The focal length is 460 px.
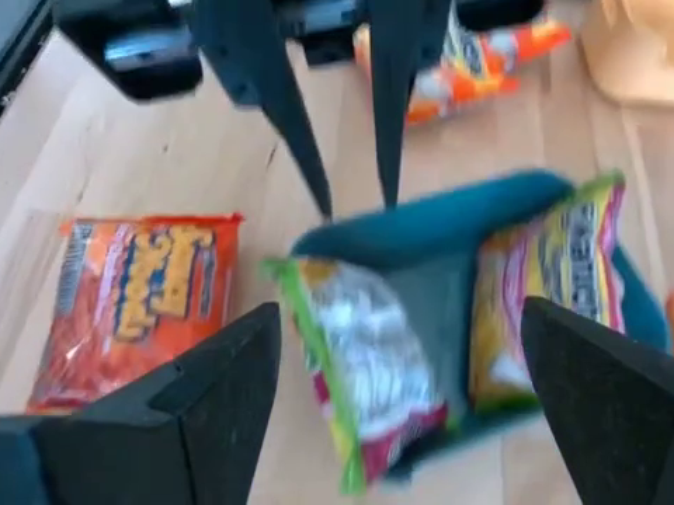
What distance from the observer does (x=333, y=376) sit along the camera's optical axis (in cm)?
20.1

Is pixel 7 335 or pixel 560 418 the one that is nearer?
pixel 560 418

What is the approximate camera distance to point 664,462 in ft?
0.20

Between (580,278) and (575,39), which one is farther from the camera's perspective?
(575,39)

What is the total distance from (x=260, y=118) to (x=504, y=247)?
0.754 feet

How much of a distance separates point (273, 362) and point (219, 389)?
0.03 meters

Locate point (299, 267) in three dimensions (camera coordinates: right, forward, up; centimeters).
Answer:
(-1.8, 22.1, -0.7)

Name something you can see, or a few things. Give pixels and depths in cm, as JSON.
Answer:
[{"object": "green-edged Maruchan packet", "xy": [552, 286], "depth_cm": 25.3}, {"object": "tray wall", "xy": [367, 240], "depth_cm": 29.0}]

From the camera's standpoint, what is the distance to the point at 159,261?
0.29 metres

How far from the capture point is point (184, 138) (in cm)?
38.1

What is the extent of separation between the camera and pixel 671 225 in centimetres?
37.2

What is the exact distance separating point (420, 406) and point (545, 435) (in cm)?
12.2

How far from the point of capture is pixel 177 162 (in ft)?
1.22

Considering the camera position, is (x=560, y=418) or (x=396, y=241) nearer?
(x=560, y=418)

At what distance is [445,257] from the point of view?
0.34 metres

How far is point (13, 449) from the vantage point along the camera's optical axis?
37mm

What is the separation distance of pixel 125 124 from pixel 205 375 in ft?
1.22

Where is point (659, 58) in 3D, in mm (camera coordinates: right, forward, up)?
(268, 368, 162)
